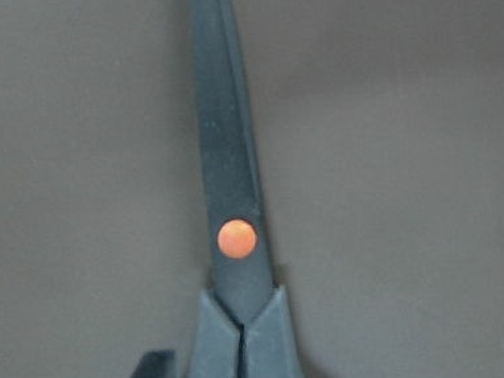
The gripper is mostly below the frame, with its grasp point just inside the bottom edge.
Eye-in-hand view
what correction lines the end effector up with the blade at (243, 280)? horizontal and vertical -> Left by 3.1 centimetres and up by 2.0 centimetres
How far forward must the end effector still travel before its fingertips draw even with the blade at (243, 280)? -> 0.6 centimetres
